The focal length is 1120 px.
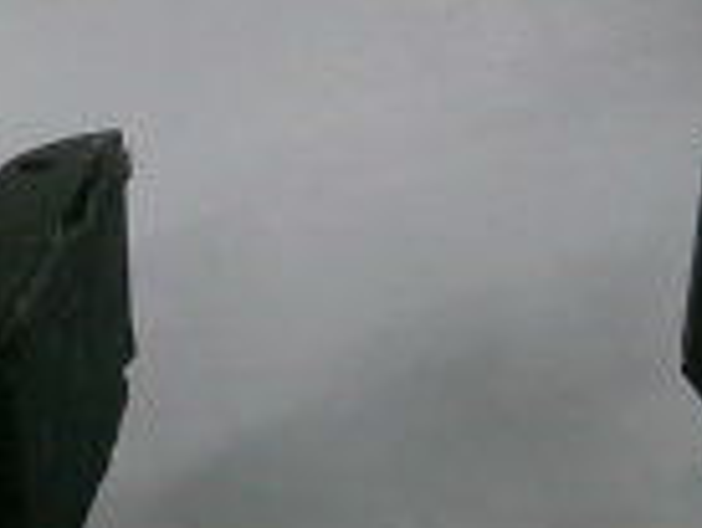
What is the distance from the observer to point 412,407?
12.7 cm

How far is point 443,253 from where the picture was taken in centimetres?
13.8

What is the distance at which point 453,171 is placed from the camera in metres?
0.144

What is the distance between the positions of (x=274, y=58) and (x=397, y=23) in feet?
0.062

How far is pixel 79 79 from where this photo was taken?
0.495 ft

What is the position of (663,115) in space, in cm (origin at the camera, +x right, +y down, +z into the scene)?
(4.2, -2.0, 15.1)

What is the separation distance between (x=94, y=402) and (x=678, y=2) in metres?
0.115

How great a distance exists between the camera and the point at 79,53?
6.03 inches

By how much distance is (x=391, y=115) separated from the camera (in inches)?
5.88

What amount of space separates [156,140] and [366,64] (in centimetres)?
3.1

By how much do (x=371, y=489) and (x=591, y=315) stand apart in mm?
34

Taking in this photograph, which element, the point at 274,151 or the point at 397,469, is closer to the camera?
the point at 397,469

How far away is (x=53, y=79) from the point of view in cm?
15.1

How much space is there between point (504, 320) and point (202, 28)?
0.200 ft

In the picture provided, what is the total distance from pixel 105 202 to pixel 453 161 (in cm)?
7.0

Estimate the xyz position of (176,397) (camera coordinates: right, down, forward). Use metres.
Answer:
(-0.020, 0.015, 0.126)

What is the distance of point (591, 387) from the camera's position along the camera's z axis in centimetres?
12.9

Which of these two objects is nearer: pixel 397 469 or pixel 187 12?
pixel 397 469

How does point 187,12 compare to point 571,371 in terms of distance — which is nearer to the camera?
point 571,371

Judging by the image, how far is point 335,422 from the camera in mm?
126

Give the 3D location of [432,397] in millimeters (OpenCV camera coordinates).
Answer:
(9, 15, 127)
